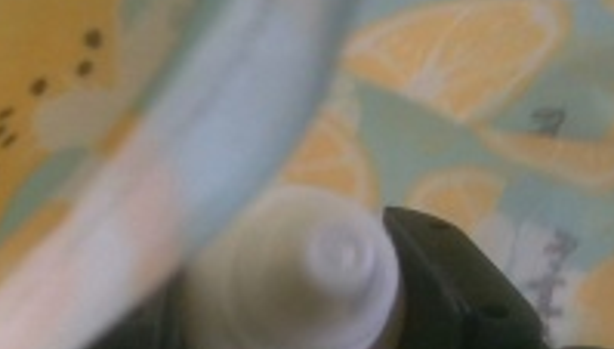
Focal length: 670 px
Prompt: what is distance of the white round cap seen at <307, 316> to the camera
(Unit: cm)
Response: 7.9 cm

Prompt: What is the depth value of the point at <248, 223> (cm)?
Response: 8.3 cm

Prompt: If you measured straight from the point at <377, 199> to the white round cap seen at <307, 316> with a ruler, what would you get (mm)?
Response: 53 mm

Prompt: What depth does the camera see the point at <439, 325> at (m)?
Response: 0.078 m

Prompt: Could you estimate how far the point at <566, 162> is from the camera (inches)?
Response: 5.6 in

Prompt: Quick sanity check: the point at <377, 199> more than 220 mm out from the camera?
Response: no

